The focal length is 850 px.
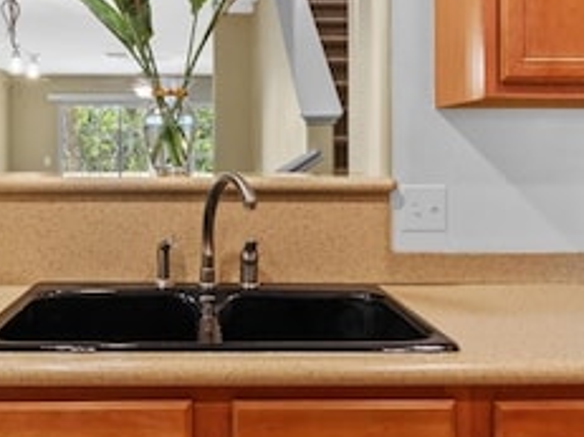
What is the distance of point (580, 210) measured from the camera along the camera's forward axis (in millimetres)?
2103

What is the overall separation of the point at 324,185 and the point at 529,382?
2.45 feet

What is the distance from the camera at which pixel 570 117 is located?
6.82 ft

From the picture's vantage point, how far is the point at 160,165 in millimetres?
2130

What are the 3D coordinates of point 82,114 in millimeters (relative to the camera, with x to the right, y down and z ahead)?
(-2831, -1397, 11161)

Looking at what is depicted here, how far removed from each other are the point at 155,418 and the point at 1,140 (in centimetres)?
996

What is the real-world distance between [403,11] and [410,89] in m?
0.19

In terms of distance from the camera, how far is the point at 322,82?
2.76m

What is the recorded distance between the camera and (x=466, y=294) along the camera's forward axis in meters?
1.98

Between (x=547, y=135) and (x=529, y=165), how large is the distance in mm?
83

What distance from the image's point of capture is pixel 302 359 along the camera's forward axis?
1.37 m

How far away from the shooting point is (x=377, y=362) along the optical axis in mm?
1380

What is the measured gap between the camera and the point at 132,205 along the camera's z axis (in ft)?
6.54

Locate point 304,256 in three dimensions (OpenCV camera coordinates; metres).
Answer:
(0.02, 0.09, 2.03)

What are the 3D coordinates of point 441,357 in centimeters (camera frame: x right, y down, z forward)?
(23, 22, 141)

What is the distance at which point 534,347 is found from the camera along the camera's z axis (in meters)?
1.49
